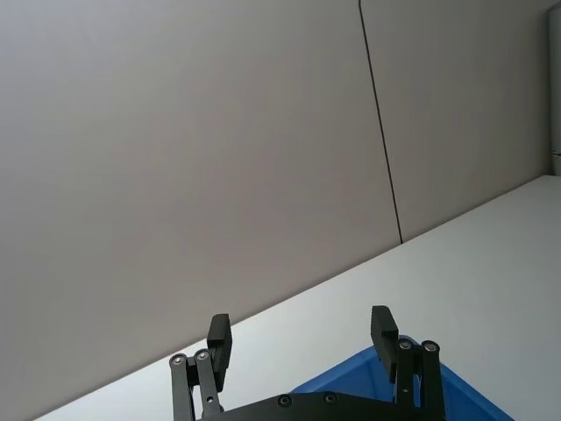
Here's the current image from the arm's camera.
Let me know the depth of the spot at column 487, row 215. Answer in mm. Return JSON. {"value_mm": 693}
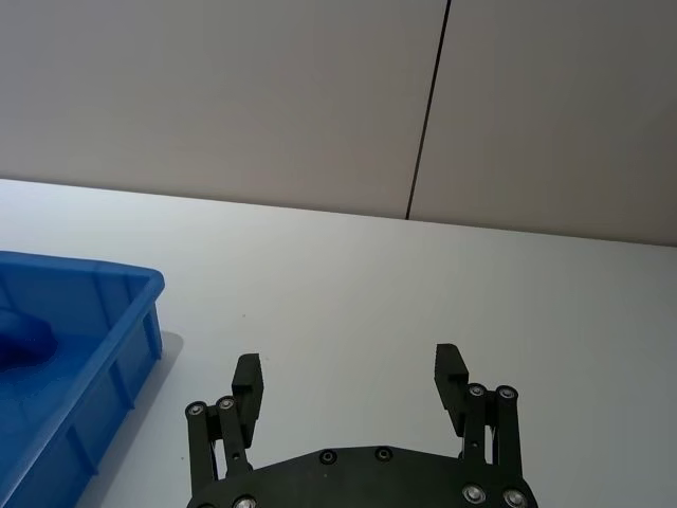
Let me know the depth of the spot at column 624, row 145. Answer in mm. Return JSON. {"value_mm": 498}
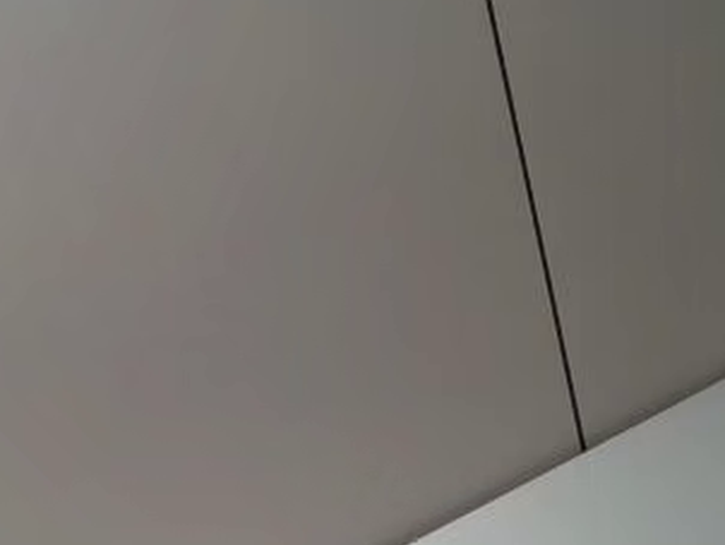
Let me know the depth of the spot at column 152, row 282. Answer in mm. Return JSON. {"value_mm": 532}
